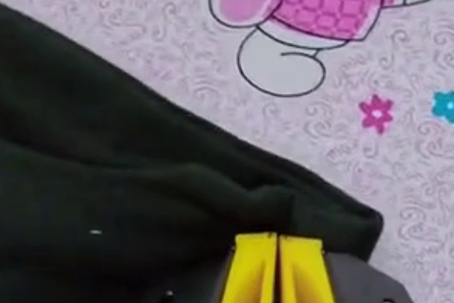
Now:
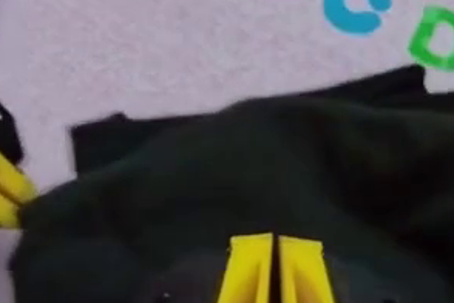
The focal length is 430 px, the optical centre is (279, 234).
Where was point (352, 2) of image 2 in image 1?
out of view
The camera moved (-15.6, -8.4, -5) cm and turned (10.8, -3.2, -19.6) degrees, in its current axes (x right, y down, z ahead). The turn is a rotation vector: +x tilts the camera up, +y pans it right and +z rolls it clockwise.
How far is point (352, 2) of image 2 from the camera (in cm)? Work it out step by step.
Same point in image 1: out of view, so can't triangulate
Depth ≈ 23.5 cm
